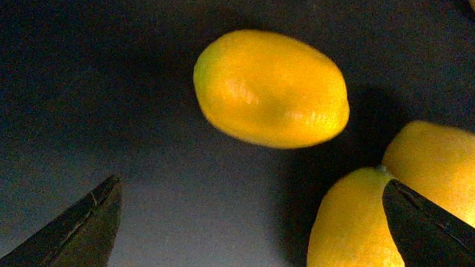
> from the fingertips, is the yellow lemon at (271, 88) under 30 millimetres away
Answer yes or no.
no
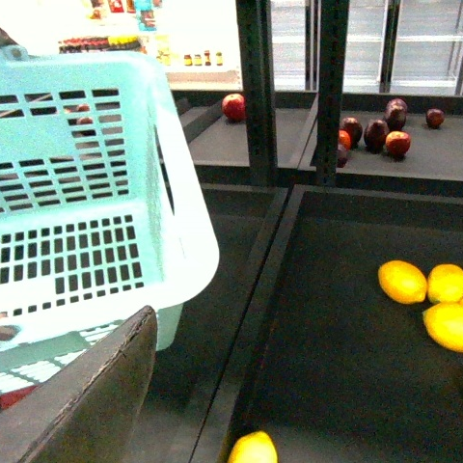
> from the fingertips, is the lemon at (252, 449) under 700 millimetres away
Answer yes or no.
yes
